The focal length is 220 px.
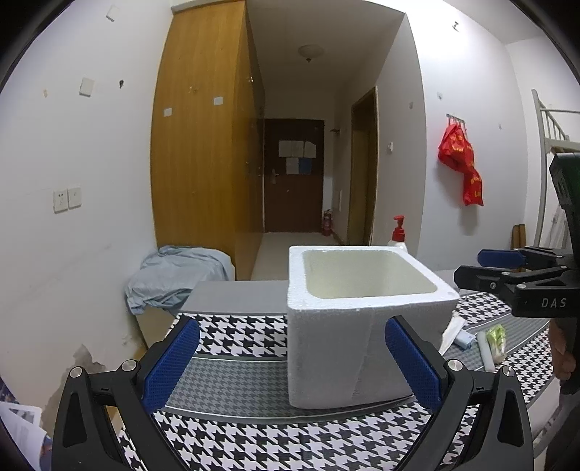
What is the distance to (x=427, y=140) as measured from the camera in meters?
1.14

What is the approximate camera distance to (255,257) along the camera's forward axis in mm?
2708

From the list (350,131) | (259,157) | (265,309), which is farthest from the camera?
(259,157)

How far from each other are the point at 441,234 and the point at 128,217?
80.54 inches

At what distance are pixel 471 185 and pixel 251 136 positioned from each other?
2013 mm

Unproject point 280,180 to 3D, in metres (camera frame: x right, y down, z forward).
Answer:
(-0.183, -1.228, 3.685)

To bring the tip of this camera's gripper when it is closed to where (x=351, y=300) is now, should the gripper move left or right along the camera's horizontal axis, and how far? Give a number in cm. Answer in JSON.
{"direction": "right", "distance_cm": 5.1}

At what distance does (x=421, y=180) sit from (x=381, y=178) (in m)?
0.64

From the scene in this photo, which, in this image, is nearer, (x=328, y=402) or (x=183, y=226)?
(x=328, y=402)

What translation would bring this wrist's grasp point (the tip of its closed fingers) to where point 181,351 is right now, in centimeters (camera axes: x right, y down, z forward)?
(-4.9, 1.0, -4.6)

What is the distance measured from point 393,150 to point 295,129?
2323mm

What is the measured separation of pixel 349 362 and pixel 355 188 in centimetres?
279.1

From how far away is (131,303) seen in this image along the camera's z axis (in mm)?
925

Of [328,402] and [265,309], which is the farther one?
[265,309]

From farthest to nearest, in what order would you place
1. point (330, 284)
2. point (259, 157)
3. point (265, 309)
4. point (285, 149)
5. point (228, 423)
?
1. point (285, 149)
2. point (259, 157)
3. point (265, 309)
4. point (330, 284)
5. point (228, 423)

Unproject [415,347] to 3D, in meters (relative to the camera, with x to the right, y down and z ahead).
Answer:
(0.052, 0.040, 0.076)

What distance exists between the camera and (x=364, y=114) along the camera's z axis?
2294mm

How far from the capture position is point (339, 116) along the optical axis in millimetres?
2987

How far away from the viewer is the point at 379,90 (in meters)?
1.63

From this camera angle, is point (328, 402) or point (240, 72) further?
point (240, 72)

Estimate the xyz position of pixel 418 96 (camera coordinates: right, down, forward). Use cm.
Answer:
(89.3, -109.2, 108.6)

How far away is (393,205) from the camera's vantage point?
67.52 inches

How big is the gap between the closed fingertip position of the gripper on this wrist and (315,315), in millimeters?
51

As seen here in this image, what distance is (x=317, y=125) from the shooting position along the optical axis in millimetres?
3390

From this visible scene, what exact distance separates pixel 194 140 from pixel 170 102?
36.3 centimetres

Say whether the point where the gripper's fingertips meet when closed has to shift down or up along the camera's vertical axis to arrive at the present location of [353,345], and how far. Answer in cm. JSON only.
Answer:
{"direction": "down", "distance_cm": 5.0}

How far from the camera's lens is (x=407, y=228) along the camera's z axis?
59.52 inches
